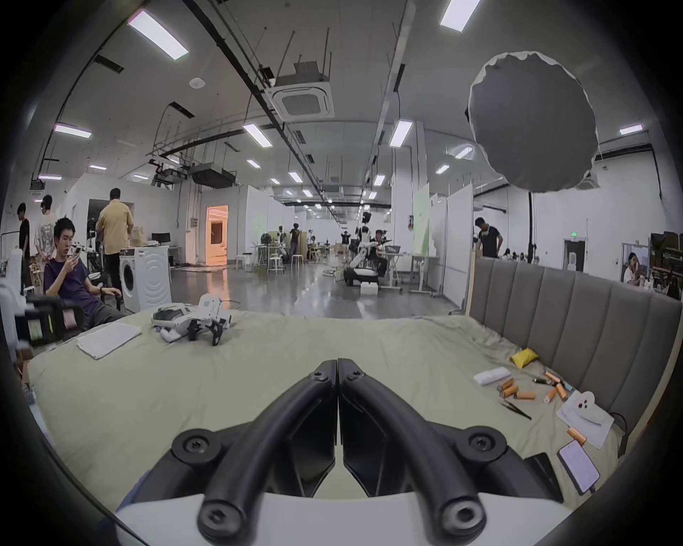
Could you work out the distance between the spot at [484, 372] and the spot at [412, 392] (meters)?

0.259 m

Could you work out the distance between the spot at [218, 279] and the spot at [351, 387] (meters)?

5.175 m

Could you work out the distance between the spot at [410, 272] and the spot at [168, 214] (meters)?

8.407 m

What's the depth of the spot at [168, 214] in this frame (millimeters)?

5407 mm

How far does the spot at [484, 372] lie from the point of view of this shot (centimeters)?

48.3 cm

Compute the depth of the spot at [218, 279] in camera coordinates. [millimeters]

4311 mm

